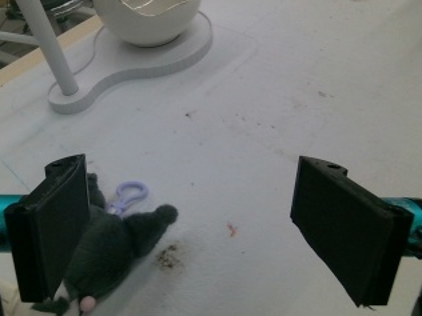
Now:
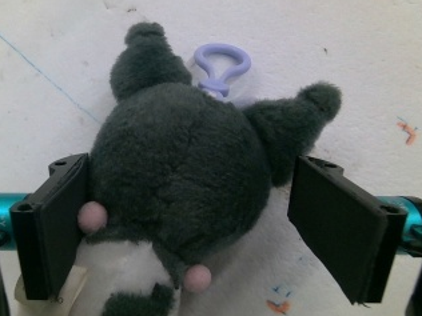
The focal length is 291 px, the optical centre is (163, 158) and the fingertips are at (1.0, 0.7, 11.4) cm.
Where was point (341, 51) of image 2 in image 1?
[201, 184]
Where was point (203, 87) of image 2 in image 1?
[112, 206]
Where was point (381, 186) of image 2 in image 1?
[214, 261]
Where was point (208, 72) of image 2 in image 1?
[120, 197]
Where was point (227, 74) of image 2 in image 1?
[129, 198]
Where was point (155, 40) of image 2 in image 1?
[91, 182]
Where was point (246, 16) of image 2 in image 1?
[152, 165]
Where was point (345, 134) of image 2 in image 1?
[197, 231]
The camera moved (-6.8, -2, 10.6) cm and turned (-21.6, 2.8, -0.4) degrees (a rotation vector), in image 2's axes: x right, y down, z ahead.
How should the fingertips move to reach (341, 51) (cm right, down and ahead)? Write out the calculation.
Same point in image 1: (201, 184)
Lens distortion: small
With the camera's turn undone = (201, 184) rotated by (21.6, -2.8, 0.4) degrees = (188, 72)
Shift in x = 188 - 341 = -153 px
Pixels from centre = 188 - 163 = 25 px
Depth = (focal length * move right - pixels from centre * move ahead) / shift = (291 * (-6.8) - 25 * 10.6) / (-153) = (-1978.8 - 265) / (-153) = -2243.8 / (-153) = 14.7 cm
Right of the camera = (x - centre x) * depth / focal length = (341 - 163) * 14.7 / 291 = 9.0 cm
Down from the camera = (y - centre y) * depth / focal length = (51 - 158) * 14.7 / 291 = -5.4 cm
Offset = (right, down, depth) - fingertips = (9.0, -5.4, 14.7) - (1.0, 0.7, 11.4) = (8.0, -6.1, 3.3) cm
Between the fingers? no
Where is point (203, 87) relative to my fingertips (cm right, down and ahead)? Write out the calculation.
Same point in image 1: (112, 206)
Lens distortion: small
With the camera's turn undone = (112, 206) rotated by (21.6, -2.8, 0.4) degrees = (97, 94)
Shift in x = 97 - 203 = -106 px
Pixels from centre = 97 - 163 = -66 px
Depth = (focal length * move right - pixels from centre * move ahead) / shift = (291 * (-6.8) - (-66) * 10.6) / (-106) = (-1978.8 - (-699.6)) / (-106) = -1279.2 / (-106) = 12.1 cm
Right of the camera = (x - centre x) * depth / focal length = (203 - 163) * 12.1 / 291 = 1.7 cm
Down from the camera = (y - centre y) * depth / focal length = (87 - 158) * 12.1 / 291 = -3.0 cm
Offset = (right, down, depth) - fingertips = (1.7, -3.0, 12.1) - (1.0, 0.7, 11.4) = (0.7, -3.7, 0.7) cm
Between the fingers? no
